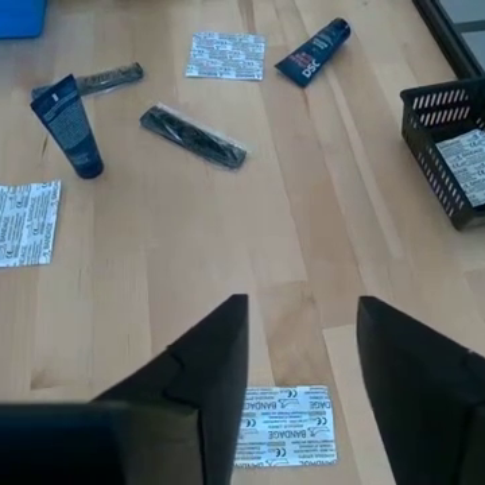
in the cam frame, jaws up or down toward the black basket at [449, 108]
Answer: up
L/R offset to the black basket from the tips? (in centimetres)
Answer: 18.4 to the right
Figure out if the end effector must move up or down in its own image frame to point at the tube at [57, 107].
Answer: up
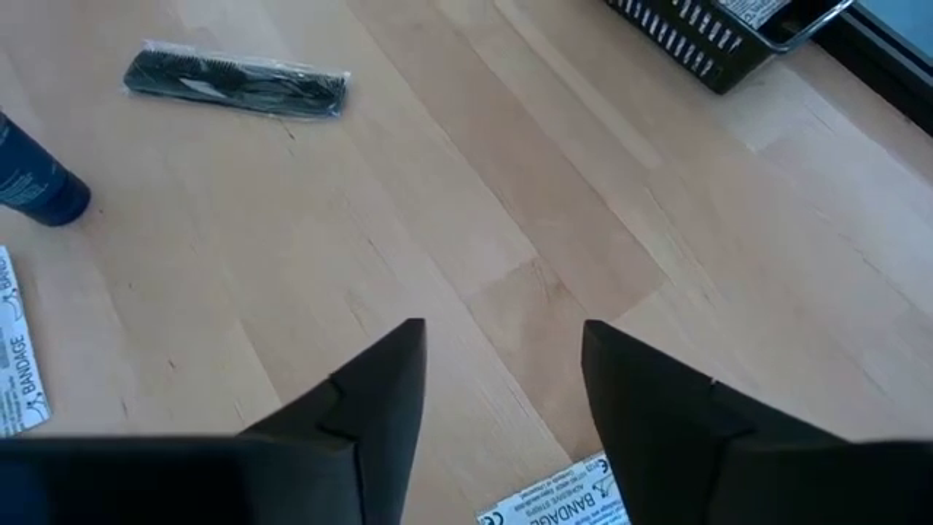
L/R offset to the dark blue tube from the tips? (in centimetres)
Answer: 20.7 to the left
